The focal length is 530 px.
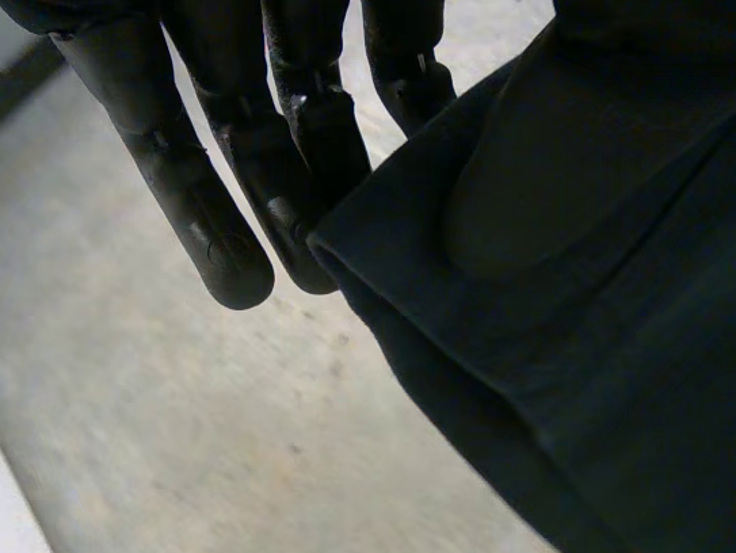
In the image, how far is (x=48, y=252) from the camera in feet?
3.03

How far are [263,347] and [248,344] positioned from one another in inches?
0.95

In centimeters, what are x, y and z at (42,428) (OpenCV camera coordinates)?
(-45.9, 21.6, 74.9)

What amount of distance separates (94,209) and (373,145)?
1.673ft

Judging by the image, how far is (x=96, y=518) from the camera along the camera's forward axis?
25.78 inches

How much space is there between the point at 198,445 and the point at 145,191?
1.521 ft

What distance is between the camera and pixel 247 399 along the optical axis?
26.20 inches

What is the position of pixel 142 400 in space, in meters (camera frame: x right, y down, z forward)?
(-0.303, 0.168, 0.716)

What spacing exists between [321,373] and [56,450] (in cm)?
39.6

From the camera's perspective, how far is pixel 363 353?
643mm

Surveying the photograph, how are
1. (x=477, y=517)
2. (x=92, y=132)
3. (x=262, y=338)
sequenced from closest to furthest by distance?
(x=477, y=517)
(x=262, y=338)
(x=92, y=132)

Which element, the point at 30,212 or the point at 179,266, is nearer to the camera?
the point at 179,266

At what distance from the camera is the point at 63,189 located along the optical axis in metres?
0.99

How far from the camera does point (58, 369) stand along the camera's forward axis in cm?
79.1

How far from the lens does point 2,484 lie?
69.4 centimetres

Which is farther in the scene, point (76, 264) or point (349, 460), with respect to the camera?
point (76, 264)

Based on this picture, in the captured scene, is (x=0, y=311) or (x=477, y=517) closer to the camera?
(x=477, y=517)

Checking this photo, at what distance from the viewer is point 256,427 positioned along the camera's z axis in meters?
0.64

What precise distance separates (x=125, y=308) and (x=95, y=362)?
0.09m

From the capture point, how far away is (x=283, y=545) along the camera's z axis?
56.6 centimetres

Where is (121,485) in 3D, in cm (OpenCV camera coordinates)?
(-31.1, 26.5, 66.5)

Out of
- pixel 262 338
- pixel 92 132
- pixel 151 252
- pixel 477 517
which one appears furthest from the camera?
pixel 92 132

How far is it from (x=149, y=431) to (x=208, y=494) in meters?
0.13
